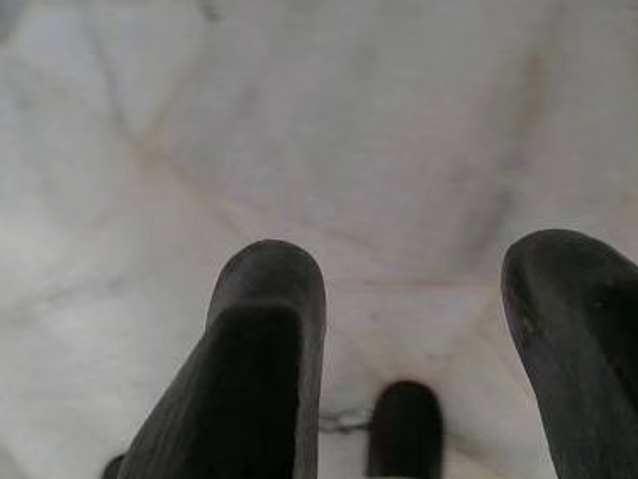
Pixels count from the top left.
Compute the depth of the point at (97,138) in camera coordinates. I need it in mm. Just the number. 724
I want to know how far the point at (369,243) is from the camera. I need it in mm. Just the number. 674
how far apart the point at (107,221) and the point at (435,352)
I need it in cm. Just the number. 35.4
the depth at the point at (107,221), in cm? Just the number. 70.9
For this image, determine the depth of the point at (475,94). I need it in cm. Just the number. 68.0
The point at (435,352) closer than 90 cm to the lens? yes
